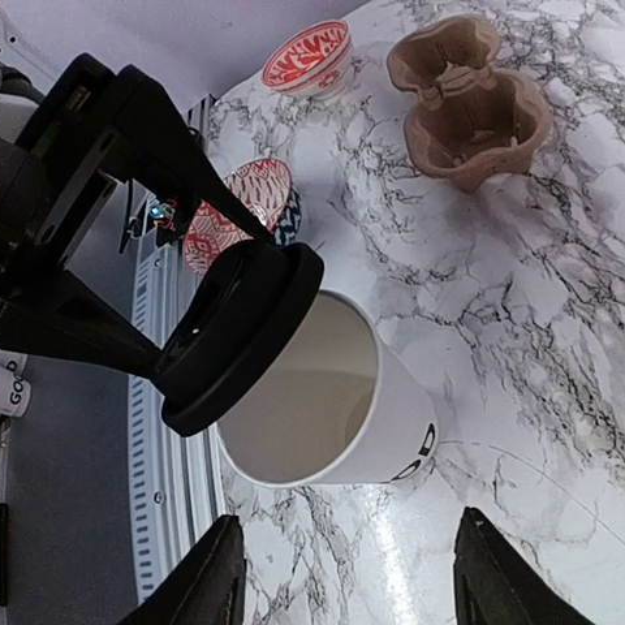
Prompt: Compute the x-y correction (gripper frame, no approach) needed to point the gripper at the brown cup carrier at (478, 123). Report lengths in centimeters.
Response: 10.8 cm right / 7.8 cm up

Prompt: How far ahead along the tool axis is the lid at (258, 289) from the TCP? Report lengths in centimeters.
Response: 6.7 cm

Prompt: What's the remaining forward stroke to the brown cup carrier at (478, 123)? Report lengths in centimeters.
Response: 29.9 cm

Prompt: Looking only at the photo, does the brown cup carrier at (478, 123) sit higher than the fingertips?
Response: yes

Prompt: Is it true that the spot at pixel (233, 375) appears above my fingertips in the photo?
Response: yes

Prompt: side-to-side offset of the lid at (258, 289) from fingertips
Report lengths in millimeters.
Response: 28 mm left

